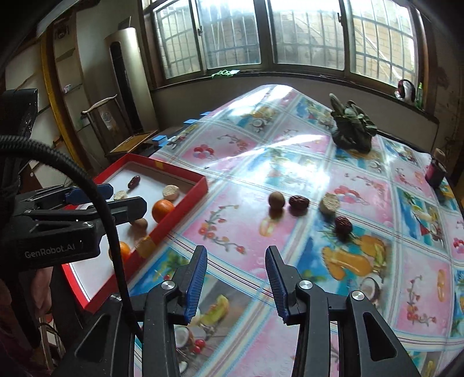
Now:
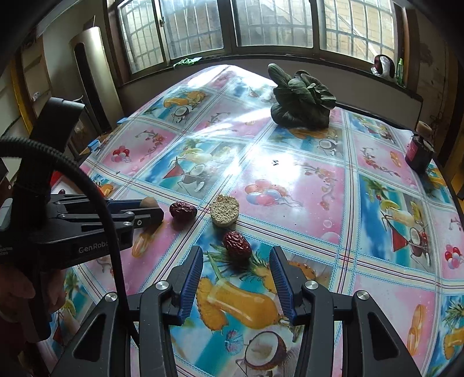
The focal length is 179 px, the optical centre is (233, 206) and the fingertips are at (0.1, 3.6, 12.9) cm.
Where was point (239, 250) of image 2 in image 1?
[349, 227]
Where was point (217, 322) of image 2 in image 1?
[340, 275]
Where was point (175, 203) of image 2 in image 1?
[295, 196]
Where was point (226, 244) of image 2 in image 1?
[338, 224]
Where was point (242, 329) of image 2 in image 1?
[354, 277]
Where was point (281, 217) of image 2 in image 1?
[360, 210]
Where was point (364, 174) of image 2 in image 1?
[399, 187]
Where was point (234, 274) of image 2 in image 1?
[343, 243]
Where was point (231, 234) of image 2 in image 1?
[340, 218]
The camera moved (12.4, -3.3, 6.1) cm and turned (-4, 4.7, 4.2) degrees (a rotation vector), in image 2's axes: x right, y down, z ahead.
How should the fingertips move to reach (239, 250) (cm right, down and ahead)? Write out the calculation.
In image 1: (349, 227)
Lens distortion: too large to triangulate
Depth: about 14.2 cm
Right of the camera = (x - centre x) * depth / focal length = (239 - 233) * 14.2 / 179 = 0.5 cm
Down from the camera = (y - centre y) * depth / focal length = (250 - 206) * 14.2 / 179 = 3.5 cm
From the fingertips = (right, down, depth) - fingertips = (0.5, 3.5, 14.2) - (0.1, 3.6, 12.9) = (0.4, -0.1, 1.3) cm
Is that point where the fingertips would close? maybe
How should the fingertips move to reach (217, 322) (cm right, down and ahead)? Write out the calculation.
In image 1: (340, 275)
Lens distortion: too large to triangulate
Depth: about 11.8 cm
Right of the camera: about -1.3 cm
Down from the camera: about 9.1 cm
From the fingertips = (right, down, depth) - fingertips = (-1.3, 9.1, 11.8) - (0.1, 3.6, 12.9) = (-1.4, 5.5, -1.1) cm
Is that point where the fingertips would close? no
